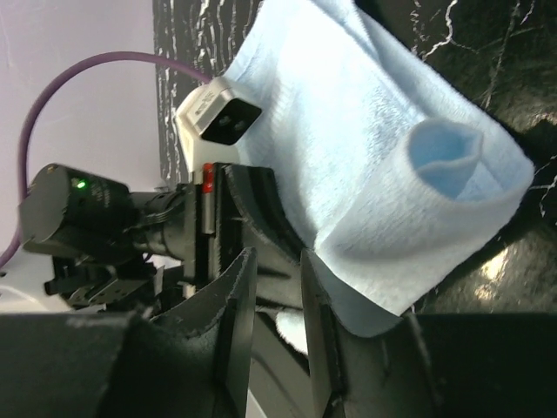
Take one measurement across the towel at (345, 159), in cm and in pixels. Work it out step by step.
True size ≈ 13.9 cm
Endpoints: (291, 224), (425, 64)
Size in the image = √((425 - 291)² + (224 - 64)²) = 209 px
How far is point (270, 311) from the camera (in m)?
0.235
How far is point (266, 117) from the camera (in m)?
0.272
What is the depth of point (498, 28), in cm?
14.5
